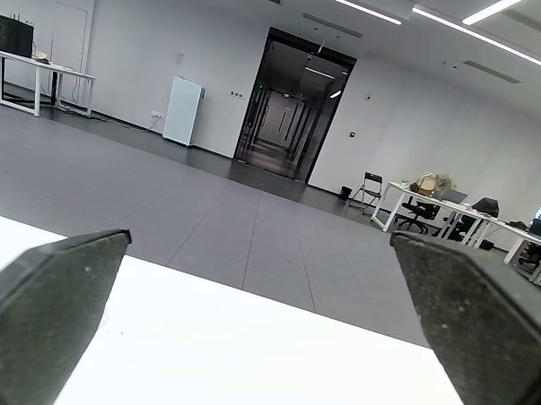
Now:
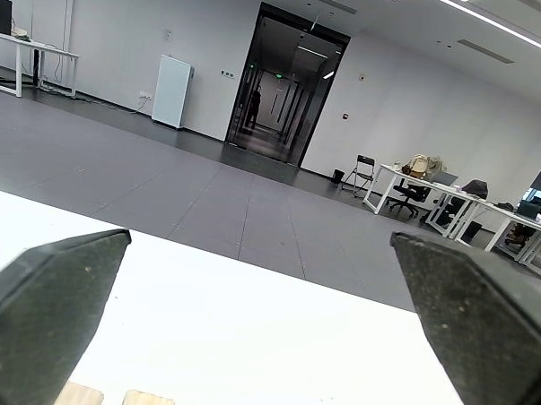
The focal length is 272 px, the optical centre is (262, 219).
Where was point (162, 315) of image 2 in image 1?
[167, 353]
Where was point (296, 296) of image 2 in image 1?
[302, 329]
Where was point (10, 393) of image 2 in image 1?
on the gripper
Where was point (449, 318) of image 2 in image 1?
on the gripper
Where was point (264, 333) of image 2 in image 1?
[269, 372]
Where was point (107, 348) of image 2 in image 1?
[112, 389]
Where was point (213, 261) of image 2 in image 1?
[219, 291]
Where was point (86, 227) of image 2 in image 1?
hidden
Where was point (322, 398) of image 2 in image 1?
out of view
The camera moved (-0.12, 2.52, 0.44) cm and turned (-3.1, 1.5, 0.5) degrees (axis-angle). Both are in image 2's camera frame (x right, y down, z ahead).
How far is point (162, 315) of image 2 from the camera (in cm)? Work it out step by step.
In image 1: (167, 353)
Lens distortion: small
Corrected for the turn = (167, 353) rotated by (3.1, -1.5, -0.5) degrees = (163, 337)
Parallax in y = 337 - 315 = 22 px
Pixels from centre = 337 - 219 = 118 px
Depth = (focal length · move down - pixels from centre · move ahead) / parallax = (272 · 2.52 - 118 · 0.44) / 22 = (685.44 - 51.92) / 22 = 633.52 / 22 = 28.8 cm
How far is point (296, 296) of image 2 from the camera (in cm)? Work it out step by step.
In image 1: (302, 329)
Lens distortion: small
Corrected for the turn = (302, 329) rotated by (3.1, -1.5, -0.5) degrees = (295, 312)
Parallax in y = 312 - 296 = 16 px
Pixels from centre = 312 - 219 = 93 px
Depth = (focal length · move down - pixels from centre · move ahead) / parallax = (272 · 2.52 - 93 · 0.44) / 16 = (685.44 - 40.92) / 16 = 644.52 / 16 = 40.3 cm
